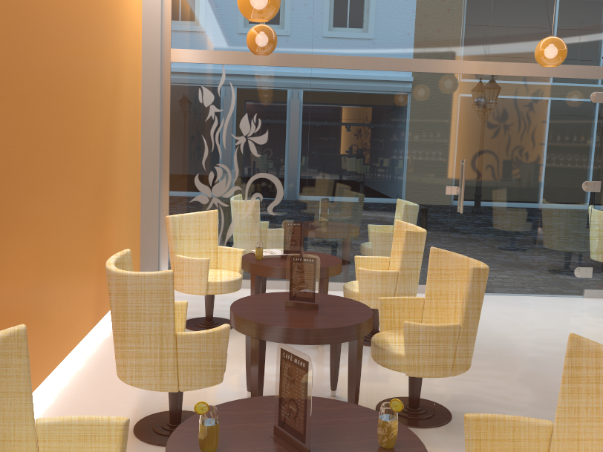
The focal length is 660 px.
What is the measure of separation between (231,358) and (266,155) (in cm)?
288

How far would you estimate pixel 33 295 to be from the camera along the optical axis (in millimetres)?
3967

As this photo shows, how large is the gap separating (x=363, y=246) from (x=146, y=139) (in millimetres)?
2699

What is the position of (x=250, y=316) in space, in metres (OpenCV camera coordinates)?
(-0.29, 0.52, 3.79)

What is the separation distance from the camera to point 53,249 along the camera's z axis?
4.33 meters

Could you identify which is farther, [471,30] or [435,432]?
[471,30]

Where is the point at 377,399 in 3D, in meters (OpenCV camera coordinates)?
(0.51, 1.16, 4.40)

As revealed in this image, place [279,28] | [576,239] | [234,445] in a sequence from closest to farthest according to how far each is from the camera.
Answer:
[234,445] → [279,28] → [576,239]

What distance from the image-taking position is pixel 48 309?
4.26 meters

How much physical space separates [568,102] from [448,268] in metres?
4.04

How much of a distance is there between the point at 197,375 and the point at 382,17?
504cm

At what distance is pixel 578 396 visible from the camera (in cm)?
241

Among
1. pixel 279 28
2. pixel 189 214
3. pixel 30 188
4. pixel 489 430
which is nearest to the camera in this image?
pixel 489 430

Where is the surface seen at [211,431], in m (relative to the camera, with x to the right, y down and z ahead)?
(-0.29, 0.65, 2.09)

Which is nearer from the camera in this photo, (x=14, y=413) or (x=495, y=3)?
(x=14, y=413)

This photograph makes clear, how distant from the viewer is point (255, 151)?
733 centimetres

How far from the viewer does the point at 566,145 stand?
750cm

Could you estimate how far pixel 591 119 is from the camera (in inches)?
294

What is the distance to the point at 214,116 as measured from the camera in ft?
23.8

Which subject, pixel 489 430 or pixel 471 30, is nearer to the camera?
pixel 489 430

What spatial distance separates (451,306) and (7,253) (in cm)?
272

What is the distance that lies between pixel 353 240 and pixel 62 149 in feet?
12.7

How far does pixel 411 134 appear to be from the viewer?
24.3 feet
